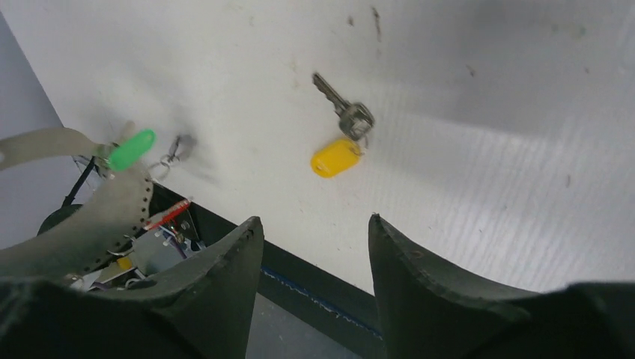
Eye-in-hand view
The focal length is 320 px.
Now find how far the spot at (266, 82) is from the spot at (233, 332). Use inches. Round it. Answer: 8in
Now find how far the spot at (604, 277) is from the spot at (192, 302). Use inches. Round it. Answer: 8in
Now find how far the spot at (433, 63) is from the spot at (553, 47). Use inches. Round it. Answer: 2in
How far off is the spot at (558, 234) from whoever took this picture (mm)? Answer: 174mm
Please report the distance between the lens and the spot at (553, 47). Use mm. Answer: 136mm
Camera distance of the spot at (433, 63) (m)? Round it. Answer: 0.17m
